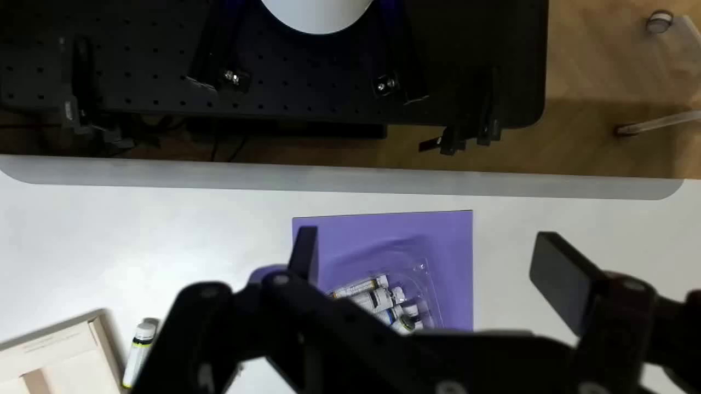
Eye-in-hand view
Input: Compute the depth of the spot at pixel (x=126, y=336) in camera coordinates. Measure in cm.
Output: The camera is 52cm from the spot at pixel (x=126, y=336).
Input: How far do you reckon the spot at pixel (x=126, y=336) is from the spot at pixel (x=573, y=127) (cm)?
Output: ~169cm
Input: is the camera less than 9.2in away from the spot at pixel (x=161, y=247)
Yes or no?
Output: No.
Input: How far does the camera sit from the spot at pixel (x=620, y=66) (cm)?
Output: Looks like 165cm.
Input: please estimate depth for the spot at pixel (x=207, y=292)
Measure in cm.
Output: I'd estimate 10cm.
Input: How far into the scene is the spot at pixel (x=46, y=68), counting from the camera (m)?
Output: 0.45m.
